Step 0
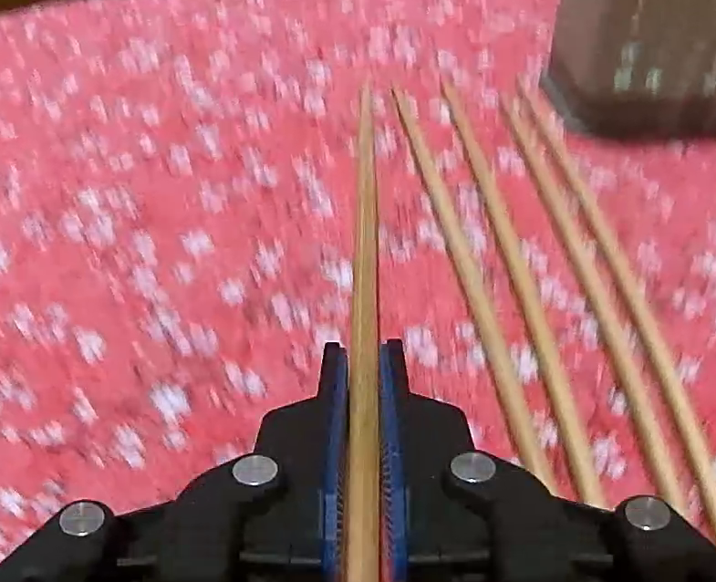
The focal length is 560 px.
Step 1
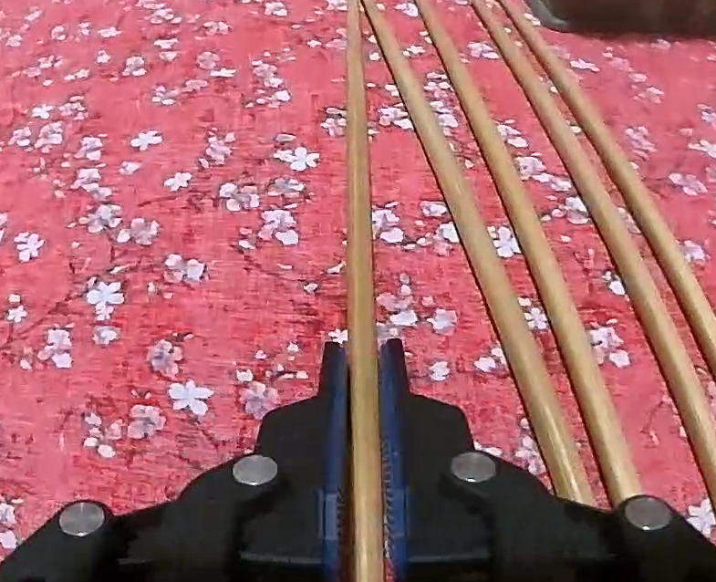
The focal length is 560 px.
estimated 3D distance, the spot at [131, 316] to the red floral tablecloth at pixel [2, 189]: 8.6 centimetres
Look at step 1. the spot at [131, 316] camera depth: 14.5 centimetres
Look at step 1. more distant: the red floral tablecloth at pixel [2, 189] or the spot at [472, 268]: the red floral tablecloth at pixel [2, 189]
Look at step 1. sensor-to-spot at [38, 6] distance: 25.8 centimetres
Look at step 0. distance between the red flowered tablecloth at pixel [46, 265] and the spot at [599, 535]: 21.0 centimetres
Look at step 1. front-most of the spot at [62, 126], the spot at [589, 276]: the spot at [589, 276]
